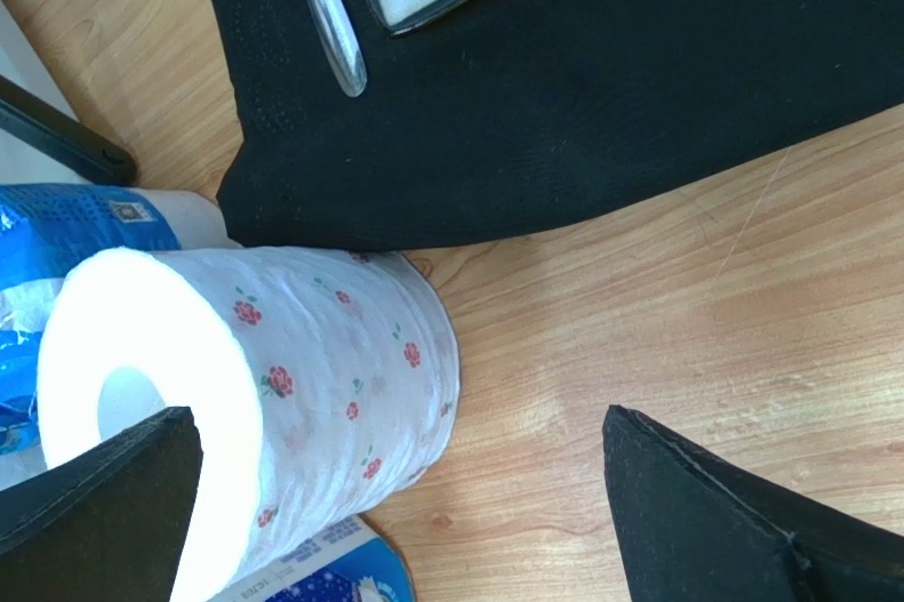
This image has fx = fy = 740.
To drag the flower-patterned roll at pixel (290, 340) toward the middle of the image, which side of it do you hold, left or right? right
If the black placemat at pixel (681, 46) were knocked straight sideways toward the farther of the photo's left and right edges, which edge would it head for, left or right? left
